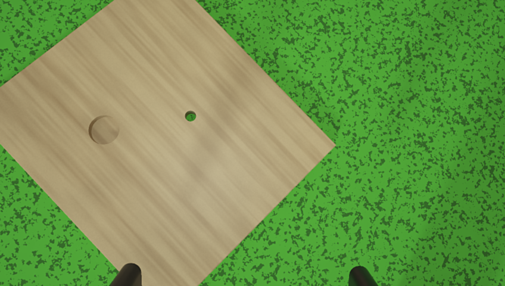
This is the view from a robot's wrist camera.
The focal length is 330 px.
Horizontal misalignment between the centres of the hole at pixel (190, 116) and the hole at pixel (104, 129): 5.0 cm
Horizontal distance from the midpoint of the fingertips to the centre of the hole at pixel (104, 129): 11.1 cm
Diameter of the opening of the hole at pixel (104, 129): 1.7 cm
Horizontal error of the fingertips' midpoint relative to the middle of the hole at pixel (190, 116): 9.3 cm
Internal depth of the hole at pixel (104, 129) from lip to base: 0.4 cm
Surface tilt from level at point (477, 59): 0°
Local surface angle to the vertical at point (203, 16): 90°
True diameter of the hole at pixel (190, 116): 0.7 cm
